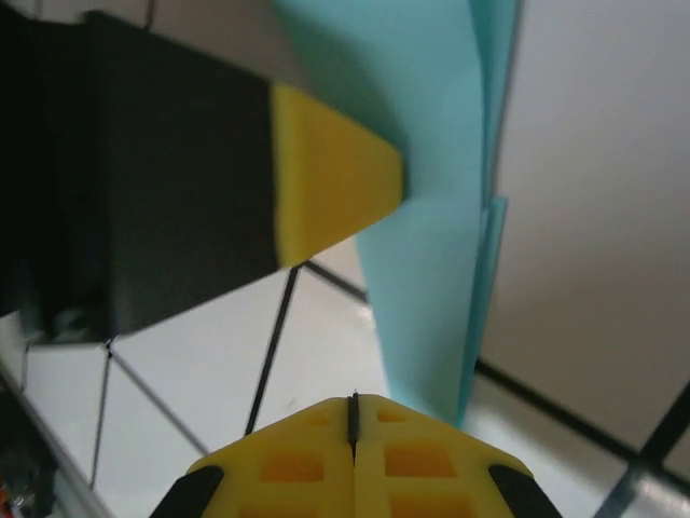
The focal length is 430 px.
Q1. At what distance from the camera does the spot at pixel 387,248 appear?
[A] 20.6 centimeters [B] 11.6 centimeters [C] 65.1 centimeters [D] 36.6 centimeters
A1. [B] 11.6 centimeters

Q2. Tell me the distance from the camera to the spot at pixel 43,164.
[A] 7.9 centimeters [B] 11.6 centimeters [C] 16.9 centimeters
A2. [A] 7.9 centimeters

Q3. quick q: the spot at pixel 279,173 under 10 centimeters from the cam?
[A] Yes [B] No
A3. [A] Yes

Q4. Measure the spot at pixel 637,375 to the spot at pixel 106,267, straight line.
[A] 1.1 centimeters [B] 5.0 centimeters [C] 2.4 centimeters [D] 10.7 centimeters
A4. [D] 10.7 centimeters

